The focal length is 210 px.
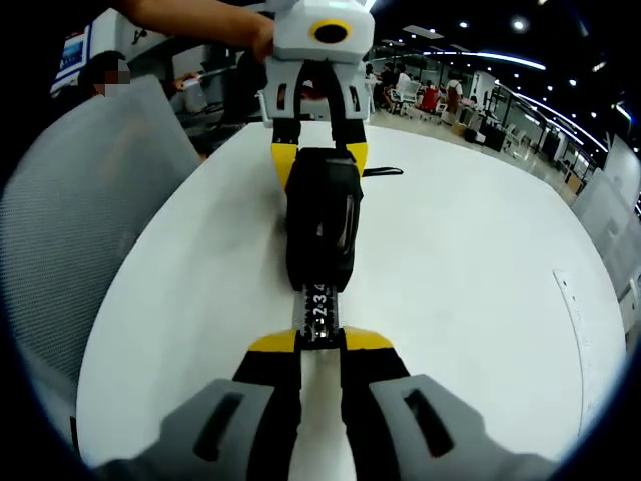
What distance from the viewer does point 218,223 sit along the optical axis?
202 mm

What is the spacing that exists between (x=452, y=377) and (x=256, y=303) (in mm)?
155

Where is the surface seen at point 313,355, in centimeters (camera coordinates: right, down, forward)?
(-0.6, 7.4, 12.2)

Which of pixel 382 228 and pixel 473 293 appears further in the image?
pixel 382 228

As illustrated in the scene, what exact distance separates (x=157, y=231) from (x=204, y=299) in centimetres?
12.1

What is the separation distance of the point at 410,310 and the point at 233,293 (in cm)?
13.6

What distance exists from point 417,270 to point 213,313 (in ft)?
0.562

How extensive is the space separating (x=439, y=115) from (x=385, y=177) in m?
4.617

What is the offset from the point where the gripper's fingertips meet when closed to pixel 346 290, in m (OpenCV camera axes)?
(0.013, -0.024, 0.033)

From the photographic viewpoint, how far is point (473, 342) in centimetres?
12.4

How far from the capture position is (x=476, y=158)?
429mm

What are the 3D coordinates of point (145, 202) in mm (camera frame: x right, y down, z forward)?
(-245, -53, 213)

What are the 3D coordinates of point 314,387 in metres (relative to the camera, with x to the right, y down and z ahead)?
(-0.005, 0.089, 0.107)

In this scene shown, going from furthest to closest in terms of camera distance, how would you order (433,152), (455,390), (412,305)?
1. (433,152)
2. (412,305)
3. (455,390)

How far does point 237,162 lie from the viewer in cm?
30.2

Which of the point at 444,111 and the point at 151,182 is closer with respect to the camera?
the point at 151,182

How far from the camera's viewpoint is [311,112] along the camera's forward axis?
2.713ft

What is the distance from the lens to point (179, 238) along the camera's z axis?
0.184 meters

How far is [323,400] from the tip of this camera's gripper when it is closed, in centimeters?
4.2

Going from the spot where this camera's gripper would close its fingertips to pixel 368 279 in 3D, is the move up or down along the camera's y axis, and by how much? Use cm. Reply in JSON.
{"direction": "up", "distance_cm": 3.1}

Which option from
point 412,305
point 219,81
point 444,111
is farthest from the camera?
point 444,111

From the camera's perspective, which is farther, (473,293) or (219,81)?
(219,81)

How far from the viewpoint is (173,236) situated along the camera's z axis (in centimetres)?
18.6

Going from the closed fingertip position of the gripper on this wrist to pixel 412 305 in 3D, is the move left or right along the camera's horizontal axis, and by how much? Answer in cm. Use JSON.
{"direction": "right", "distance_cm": 6.5}

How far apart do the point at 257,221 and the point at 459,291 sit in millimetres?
205

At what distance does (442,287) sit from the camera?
6.36 inches

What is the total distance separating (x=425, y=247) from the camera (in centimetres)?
19.4
